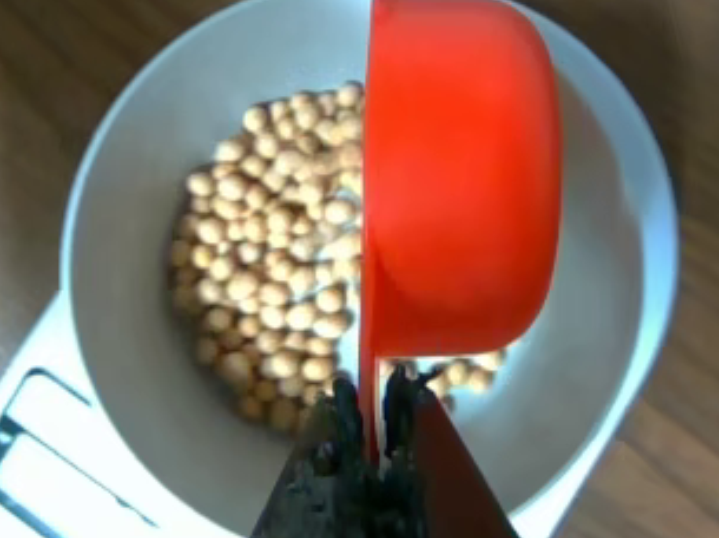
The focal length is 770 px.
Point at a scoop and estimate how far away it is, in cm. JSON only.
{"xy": [463, 112], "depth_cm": 9.9}
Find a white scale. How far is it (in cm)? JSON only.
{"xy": [38, 520], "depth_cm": 22.0}
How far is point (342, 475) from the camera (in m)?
0.074
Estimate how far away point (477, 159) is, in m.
0.098
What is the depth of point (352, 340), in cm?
19.4
